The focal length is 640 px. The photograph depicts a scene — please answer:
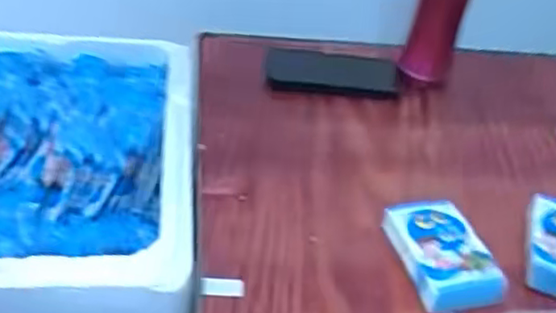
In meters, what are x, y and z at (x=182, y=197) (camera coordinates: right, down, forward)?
(-0.089, 0.038, 0.603)

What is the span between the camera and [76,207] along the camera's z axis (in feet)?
2.353

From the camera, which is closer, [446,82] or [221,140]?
[221,140]

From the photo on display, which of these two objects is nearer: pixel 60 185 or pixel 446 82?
pixel 60 185

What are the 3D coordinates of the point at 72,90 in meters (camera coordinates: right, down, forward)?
(-0.243, -0.078, 0.774)

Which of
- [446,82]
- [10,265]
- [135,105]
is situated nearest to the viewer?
[10,265]

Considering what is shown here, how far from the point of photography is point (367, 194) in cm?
67.2

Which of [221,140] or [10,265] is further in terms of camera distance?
[221,140]

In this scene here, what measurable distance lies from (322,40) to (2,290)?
1.786 ft

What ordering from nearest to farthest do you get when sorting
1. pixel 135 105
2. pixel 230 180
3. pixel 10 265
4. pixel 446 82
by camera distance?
pixel 10 265 → pixel 230 180 → pixel 135 105 → pixel 446 82

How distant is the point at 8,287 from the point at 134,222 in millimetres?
236

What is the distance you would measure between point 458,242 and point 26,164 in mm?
500

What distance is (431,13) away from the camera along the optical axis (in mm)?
785

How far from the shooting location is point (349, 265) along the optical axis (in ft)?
1.879

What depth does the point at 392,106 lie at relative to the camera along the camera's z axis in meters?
0.781

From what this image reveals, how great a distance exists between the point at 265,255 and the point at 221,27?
0.415m

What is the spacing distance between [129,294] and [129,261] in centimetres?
2.6

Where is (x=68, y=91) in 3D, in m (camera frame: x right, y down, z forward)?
(-0.249, -0.077, 0.775)

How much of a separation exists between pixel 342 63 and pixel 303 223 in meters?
0.343

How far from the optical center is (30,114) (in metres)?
0.739

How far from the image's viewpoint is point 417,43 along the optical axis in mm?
846

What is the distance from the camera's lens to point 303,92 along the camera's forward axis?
2.646 ft

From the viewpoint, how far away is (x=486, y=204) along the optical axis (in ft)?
2.231
